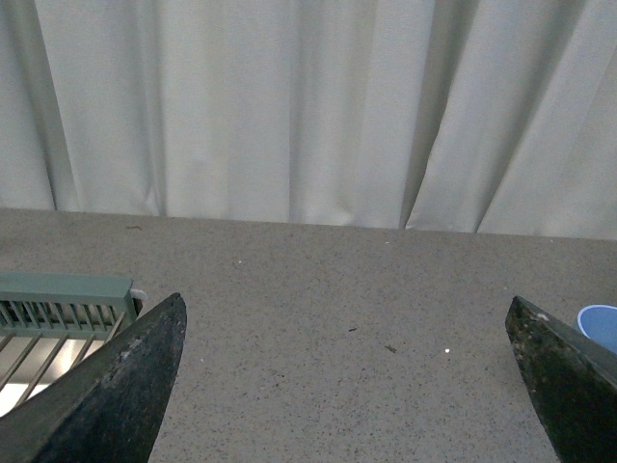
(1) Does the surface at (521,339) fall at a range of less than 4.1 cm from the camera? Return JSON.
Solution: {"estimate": false}
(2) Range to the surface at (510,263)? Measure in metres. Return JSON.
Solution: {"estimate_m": 0.592}
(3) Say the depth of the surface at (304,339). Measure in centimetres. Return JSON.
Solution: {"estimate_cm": 44.5}
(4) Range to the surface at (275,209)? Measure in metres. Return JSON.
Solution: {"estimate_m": 0.640}
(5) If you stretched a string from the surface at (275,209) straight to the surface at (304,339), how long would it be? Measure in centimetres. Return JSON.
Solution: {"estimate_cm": 25.9}
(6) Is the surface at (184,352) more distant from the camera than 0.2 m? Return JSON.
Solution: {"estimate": true}
